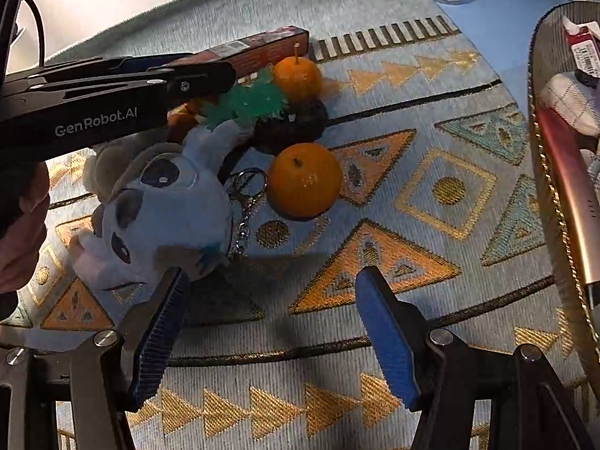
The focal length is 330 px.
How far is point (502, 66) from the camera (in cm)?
18.0
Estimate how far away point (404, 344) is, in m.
0.07
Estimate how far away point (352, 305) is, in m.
0.14
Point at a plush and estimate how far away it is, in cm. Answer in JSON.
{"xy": [166, 211], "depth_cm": 14.1}
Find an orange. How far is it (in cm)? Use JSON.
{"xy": [304, 179], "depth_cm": 15.2}
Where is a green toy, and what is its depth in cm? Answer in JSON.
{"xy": [256, 103], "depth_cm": 18.3}
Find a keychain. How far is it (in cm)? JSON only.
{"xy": [245, 206], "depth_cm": 18.7}
